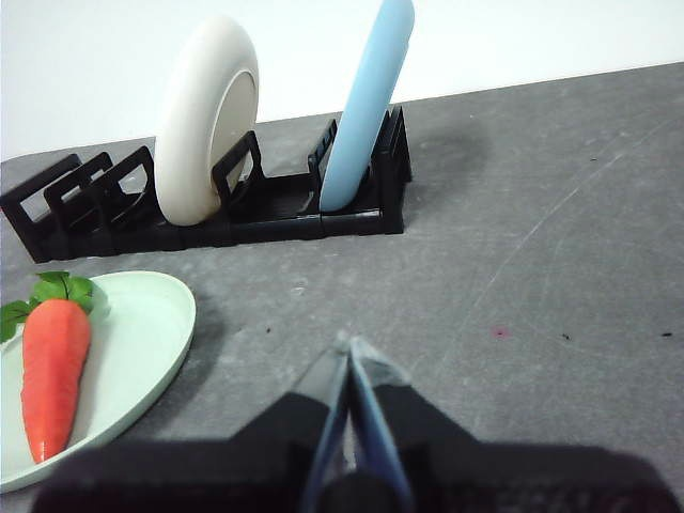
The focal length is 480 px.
please estimate depth for the carrot at (x=51, y=368)
I need it in inches. -> 12 inches
How far does the green plate at (x=160, y=332) lie from the point of view of this shot, in inches? -> 14 inches
What is the depth value of the rack at (x=266, y=204), in inches? -> 21 inches
